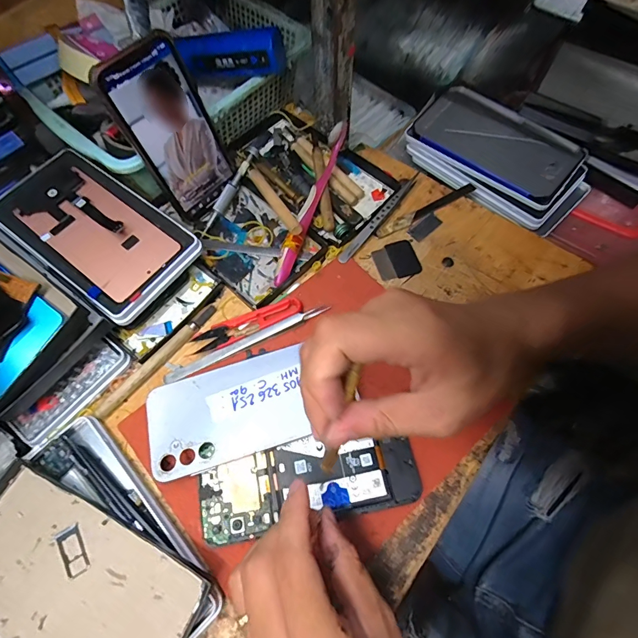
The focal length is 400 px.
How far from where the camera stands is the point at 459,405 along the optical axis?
0.198 m

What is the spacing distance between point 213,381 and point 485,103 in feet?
1.437

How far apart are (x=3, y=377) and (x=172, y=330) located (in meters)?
0.127

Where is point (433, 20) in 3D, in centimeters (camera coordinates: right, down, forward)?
(19.4, -50.5, 67.1)

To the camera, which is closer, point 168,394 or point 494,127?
point 168,394

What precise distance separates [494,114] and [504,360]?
1.248 feet

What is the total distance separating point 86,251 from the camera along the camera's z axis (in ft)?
1.137

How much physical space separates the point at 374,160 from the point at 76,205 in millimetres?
307

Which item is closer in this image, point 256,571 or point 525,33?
point 256,571

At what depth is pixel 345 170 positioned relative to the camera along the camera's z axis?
440mm

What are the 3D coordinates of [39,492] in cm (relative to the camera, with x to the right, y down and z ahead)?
(-20.3, 12.6, 28.9)

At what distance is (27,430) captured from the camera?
1.029 feet

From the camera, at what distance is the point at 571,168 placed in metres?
0.429

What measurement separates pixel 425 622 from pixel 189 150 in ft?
1.607

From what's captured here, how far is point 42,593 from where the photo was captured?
265mm

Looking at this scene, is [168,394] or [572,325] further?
[168,394]

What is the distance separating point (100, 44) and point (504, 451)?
62.9 centimetres

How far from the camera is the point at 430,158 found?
45.9 centimetres

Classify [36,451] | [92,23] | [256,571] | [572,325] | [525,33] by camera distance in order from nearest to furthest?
[256,571]
[572,325]
[36,451]
[92,23]
[525,33]

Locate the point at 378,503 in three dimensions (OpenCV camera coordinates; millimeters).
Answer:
(44, 135, 290)

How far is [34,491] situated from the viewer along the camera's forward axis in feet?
0.948

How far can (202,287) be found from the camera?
38.1 cm

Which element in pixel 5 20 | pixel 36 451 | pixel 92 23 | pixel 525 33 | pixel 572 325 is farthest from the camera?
pixel 525 33
